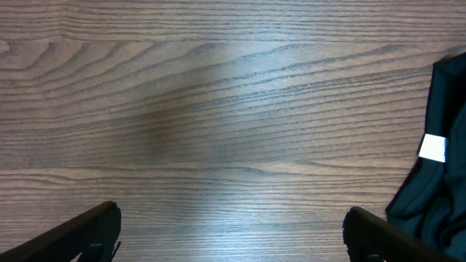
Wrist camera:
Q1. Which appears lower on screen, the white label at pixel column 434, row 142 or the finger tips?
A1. The finger tips.

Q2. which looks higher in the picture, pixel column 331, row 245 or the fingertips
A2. The fingertips.

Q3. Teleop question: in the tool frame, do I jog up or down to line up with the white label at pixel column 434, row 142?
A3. Down.

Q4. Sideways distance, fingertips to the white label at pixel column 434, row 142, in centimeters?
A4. 22.1 centimeters right.

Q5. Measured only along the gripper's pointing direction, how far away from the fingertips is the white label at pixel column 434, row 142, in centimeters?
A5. 15.6 centimeters.

